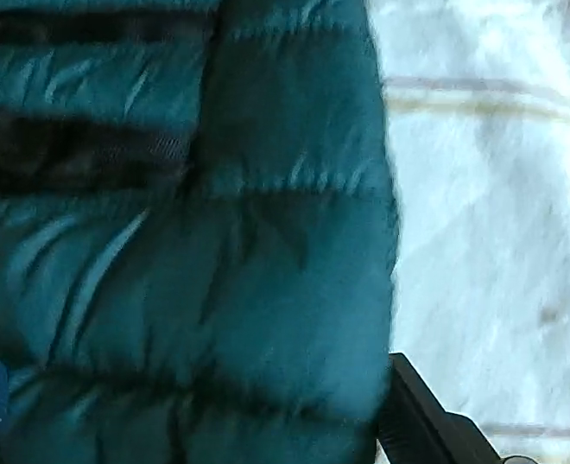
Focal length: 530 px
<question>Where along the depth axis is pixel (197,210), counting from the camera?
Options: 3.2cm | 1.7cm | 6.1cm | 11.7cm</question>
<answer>11.7cm</answer>
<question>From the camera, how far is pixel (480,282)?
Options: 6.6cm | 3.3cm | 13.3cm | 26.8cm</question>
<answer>13.3cm</answer>
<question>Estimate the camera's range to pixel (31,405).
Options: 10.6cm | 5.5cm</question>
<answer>10.6cm</answer>
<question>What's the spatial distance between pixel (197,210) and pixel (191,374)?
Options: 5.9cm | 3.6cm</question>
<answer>3.6cm</answer>
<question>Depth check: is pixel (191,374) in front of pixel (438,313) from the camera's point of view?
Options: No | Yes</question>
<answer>Yes</answer>
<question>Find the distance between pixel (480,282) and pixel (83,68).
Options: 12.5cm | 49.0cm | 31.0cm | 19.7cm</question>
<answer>12.5cm</answer>
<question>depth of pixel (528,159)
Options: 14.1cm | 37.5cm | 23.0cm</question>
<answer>14.1cm</answer>
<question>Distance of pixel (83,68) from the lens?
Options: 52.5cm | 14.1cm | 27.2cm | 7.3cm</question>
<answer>14.1cm</answer>
